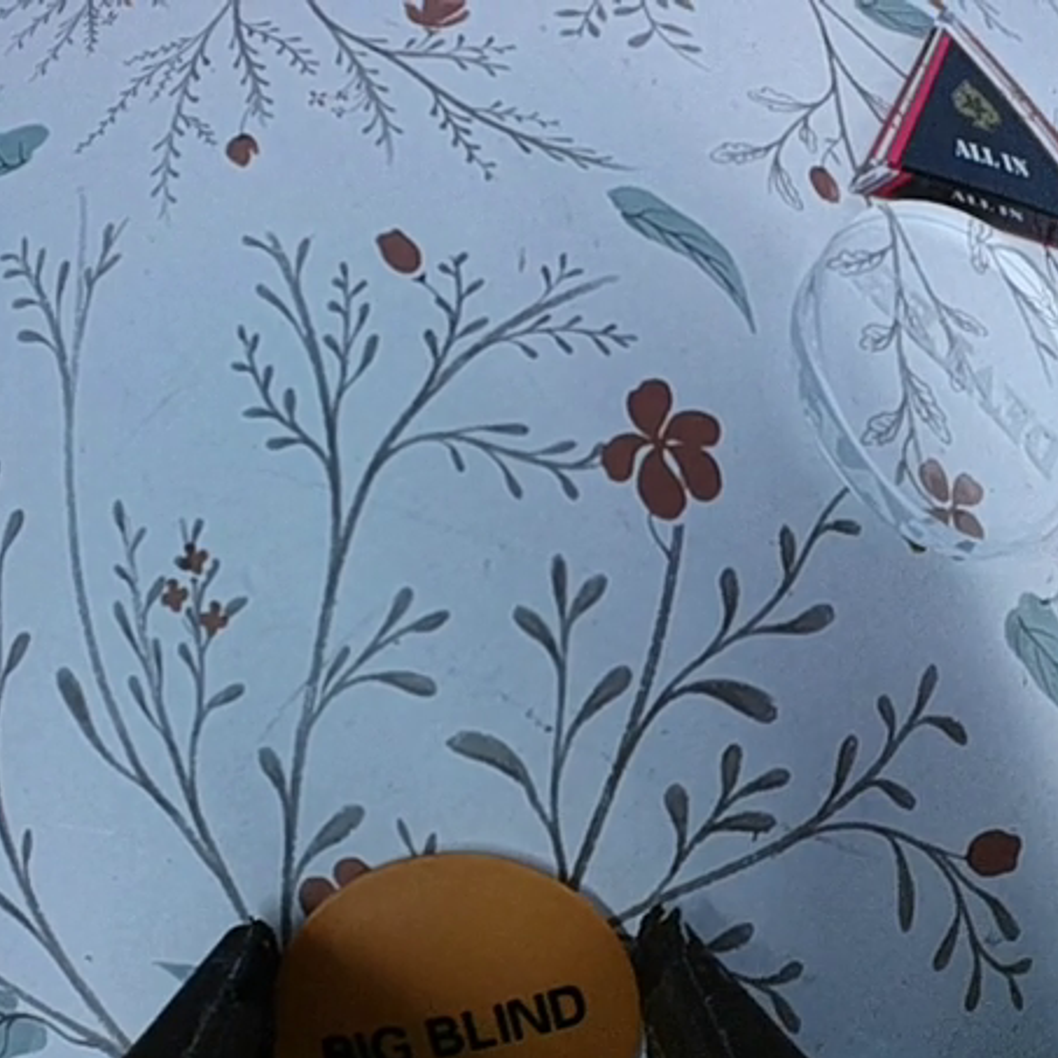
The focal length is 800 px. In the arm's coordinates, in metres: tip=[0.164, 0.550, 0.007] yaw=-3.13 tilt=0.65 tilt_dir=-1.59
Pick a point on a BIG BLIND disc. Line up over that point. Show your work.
BIG BLIND disc: at (458, 993)
Going straight down, the gripper lands at: (457, 962)
Offset right in the image ≈ 0.000 m
Offset up in the image ≈ -0.002 m
Image right, in the arm's axes = (cos(yaw), sin(yaw)) = (cos(-3.13), sin(-3.13)) = (-1.000, -0.012)
Image up, in the arm's axes = (-sin(yaw), cos(yaw)) = (0.012, -1.000)
Move = offset right × image right + offset up × image up = 0.000 × (-1.000, -0.012) + (-0.002) × (0.012, -1.000) = (0.000, 0.002) m
Goal = tip + move = (0.164, 0.550) + (0.000, 0.002) = (0.164, 0.552) m
Distance to move = √(0.000² + 0.002²) = 0.002 m
Already lined up (within 0.02 m)? 0.002 < 0.02, so yes
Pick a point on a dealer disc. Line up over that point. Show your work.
Dealer disc: at (947, 412)
Going straight down, the gripper lands at: (457, 962)
Offset right in the image ≈ 0.080 m
Offset up in the image ≈ 0.075 m
Image right, in the arm's axes = (cos(yaw), sin(yaw)) = (cos(-3.13), sin(-3.13)) = (-1.000, -0.012)
Image up, in the arm's axes = (-sin(yaw), cos(yaw)) = (0.012, -1.000)
Move = offset right × image right + offset up × image up = 0.080 × (-1.000, -0.012) + 0.075 × (0.012, -1.000) = (-0.079, -0.076) m
Goal = tip + move = (0.164, 0.550) + (-0.079, -0.076) = (0.085, 0.474) m
Distance to move = √((-0.079)² + (-0.076)²) = 0.110 m
Already lined up (within 0.02 m)? 0.110 ≥ 0.02, so no
